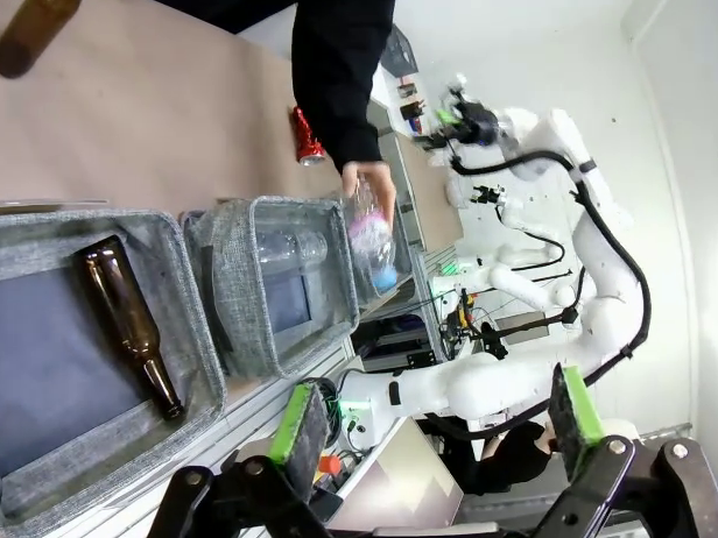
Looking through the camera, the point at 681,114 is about 2.25 metres away.
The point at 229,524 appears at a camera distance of 0.09 metres.
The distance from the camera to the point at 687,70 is 1.93 metres.
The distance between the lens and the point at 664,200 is 2.72 metres.
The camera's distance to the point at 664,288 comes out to 2.83 metres.
